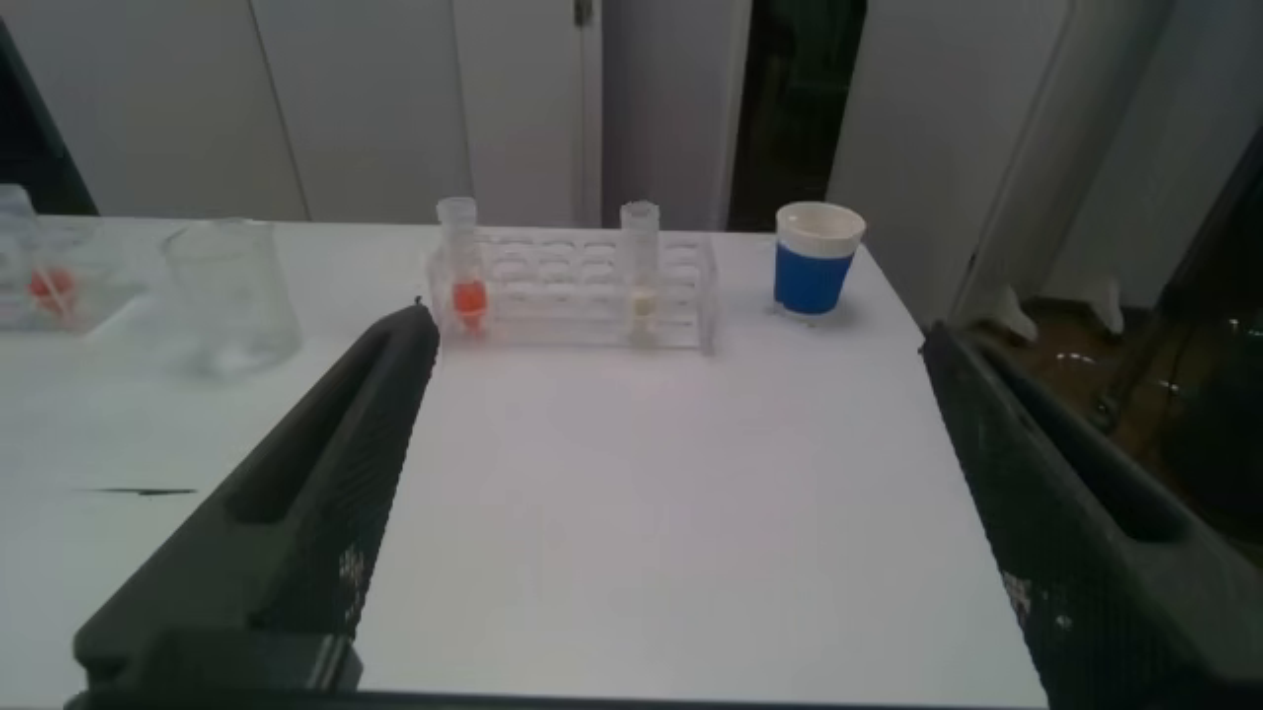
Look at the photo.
object width the paper cup (centimeters):
6.4
real length of the paper cup (centimeters):
10.3
